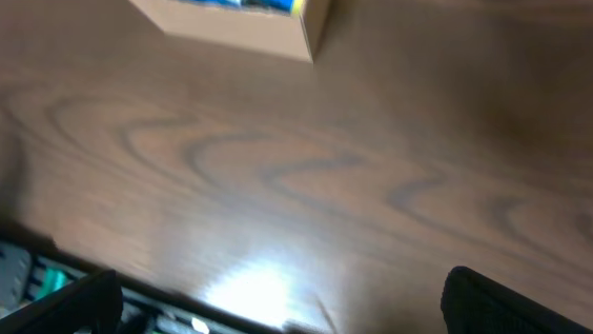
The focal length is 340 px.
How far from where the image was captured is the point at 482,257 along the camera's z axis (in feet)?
1.12

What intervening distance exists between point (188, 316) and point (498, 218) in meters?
0.33

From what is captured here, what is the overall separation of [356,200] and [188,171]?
19.4 cm

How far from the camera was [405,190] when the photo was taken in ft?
1.17

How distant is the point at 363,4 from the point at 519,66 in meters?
0.17

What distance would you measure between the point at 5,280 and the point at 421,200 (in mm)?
478

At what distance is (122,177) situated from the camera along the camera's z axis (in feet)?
1.32

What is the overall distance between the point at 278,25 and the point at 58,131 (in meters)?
0.32

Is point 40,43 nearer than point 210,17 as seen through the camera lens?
No

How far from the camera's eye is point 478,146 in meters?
0.35

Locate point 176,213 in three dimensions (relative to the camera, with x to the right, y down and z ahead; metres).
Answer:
(-0.141, 0.054, 0.390)

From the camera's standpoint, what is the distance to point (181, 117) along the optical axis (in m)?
0.40

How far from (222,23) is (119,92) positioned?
0.560 ft

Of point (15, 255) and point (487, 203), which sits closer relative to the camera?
point (487, 203)

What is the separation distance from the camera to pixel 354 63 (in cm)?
37.7

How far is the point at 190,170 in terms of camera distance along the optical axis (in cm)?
39.2

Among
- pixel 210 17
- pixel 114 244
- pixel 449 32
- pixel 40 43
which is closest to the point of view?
pixel 210 17

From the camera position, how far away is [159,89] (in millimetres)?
407

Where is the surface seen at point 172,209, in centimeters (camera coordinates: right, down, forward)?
(-14.5, 4.9, 39.1)

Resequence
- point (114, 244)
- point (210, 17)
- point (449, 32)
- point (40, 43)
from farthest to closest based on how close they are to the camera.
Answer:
point (40, 43), point (114, 244), point (449, 32), point (210, 17)

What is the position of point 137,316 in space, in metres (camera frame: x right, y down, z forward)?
(-0.175, 0.164, 0.363)

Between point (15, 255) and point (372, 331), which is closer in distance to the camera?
point (372, 331)

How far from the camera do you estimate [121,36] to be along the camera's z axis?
1.382ft
